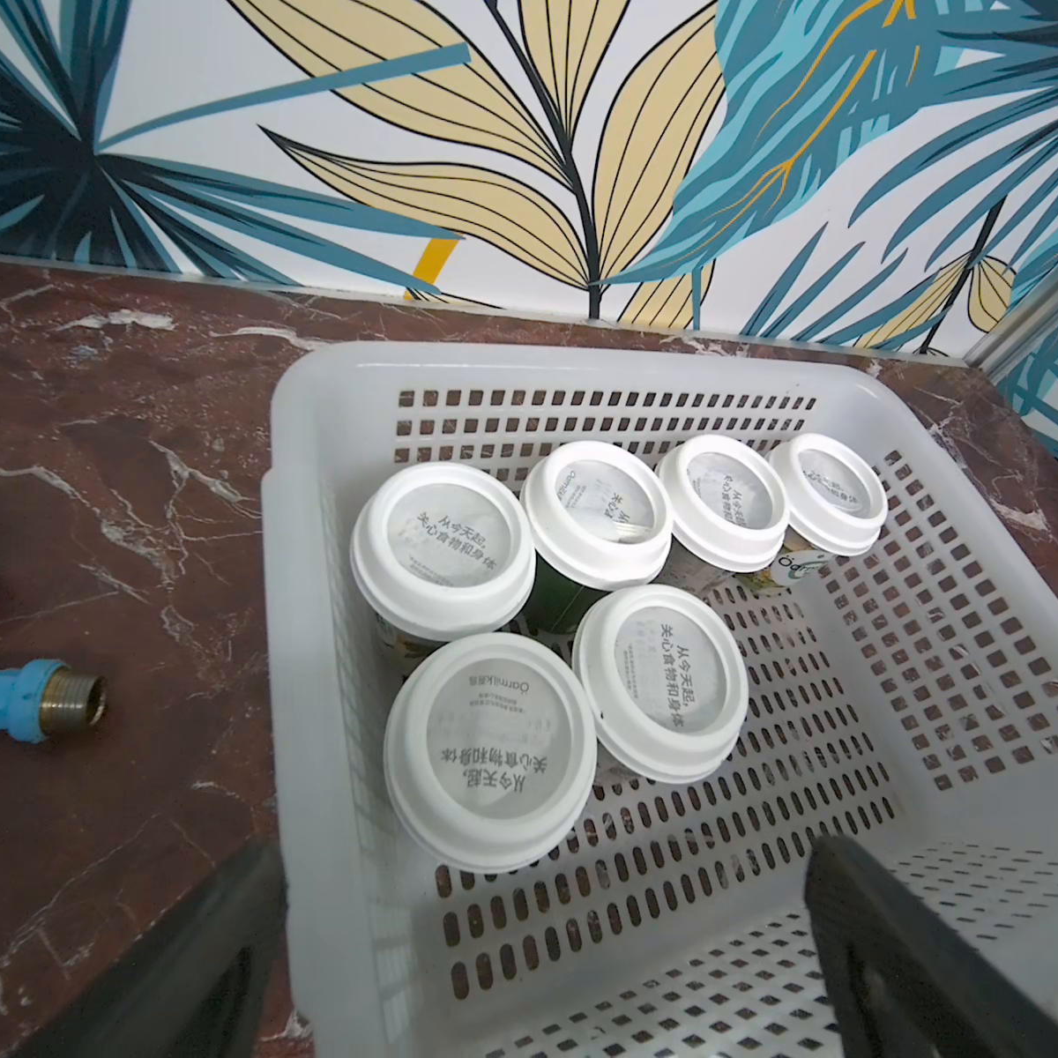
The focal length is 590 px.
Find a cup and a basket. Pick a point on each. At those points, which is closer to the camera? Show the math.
Cup: pixel (489, 755), depth ≈ 19.7 cm
Basket: pixel (948, 733), depth ≈ 32.3 cm
Comparison: 19.7 < 32.3
Answer: cup
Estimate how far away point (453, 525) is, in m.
0.247
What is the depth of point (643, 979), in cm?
23.0
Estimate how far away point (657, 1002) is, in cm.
21.2
